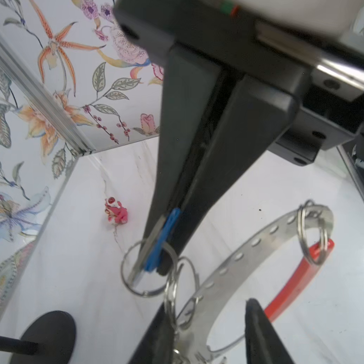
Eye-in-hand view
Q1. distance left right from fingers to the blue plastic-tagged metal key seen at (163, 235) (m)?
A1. 0.014 meters to the left

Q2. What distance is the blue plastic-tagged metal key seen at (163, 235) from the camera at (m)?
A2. 0.077 meters

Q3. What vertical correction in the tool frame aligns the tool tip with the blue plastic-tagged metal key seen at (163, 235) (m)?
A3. 0.038 meters up

